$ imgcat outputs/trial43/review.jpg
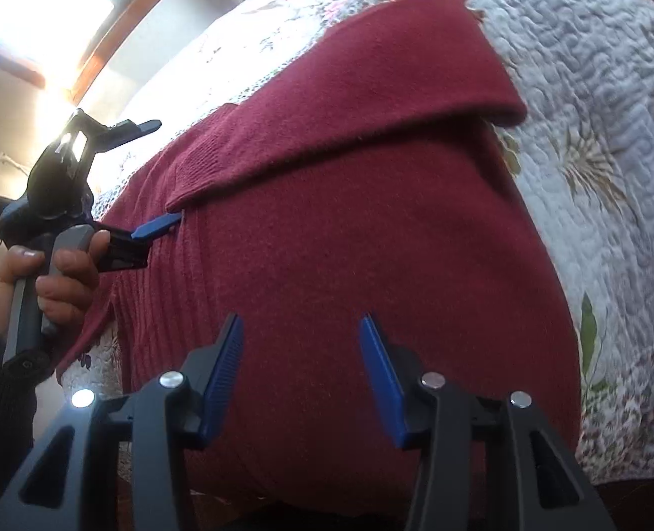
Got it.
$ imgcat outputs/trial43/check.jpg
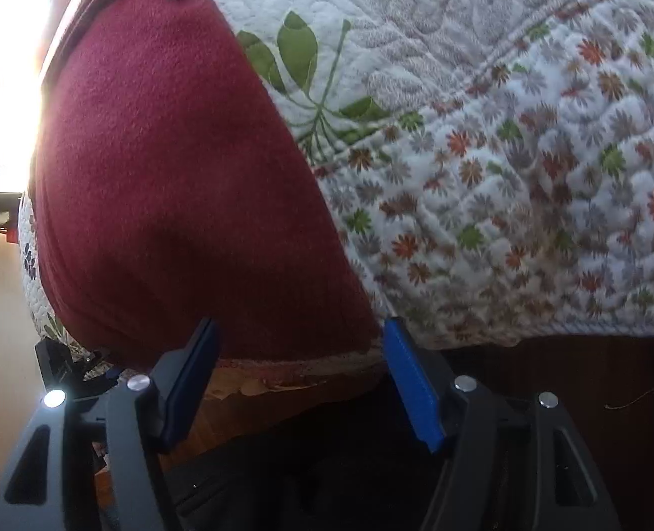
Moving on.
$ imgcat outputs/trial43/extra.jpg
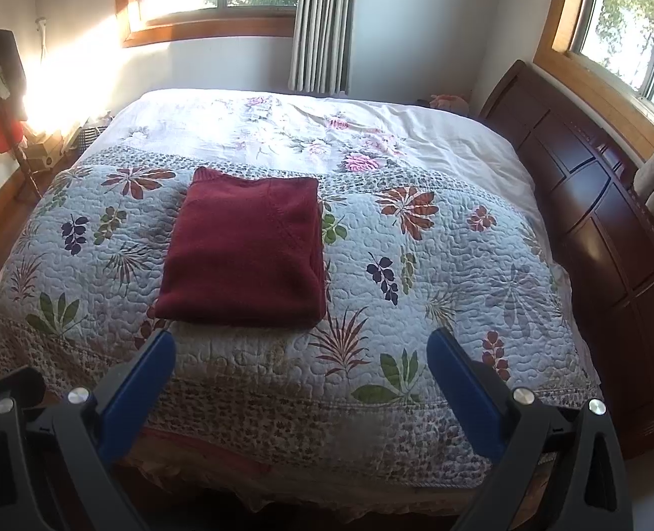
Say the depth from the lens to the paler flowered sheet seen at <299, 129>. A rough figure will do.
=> 116 cm.
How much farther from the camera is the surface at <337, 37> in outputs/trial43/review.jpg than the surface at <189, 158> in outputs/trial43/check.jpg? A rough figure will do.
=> 9 cm.
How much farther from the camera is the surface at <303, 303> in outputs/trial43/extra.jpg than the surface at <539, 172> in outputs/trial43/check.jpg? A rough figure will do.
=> 28 cm.
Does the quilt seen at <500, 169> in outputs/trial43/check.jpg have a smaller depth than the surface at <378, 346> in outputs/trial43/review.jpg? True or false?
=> False.
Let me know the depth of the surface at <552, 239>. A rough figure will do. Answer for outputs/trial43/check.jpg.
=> 13 cm.
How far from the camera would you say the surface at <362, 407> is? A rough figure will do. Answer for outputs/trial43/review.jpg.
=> 17 cm.
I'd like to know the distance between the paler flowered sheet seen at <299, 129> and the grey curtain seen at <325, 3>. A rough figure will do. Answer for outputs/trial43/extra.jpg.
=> 99 cm.
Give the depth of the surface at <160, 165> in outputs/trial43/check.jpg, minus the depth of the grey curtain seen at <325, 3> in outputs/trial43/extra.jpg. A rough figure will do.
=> -117 cm.
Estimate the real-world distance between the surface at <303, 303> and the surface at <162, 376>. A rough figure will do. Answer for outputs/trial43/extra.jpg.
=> 31 cm.
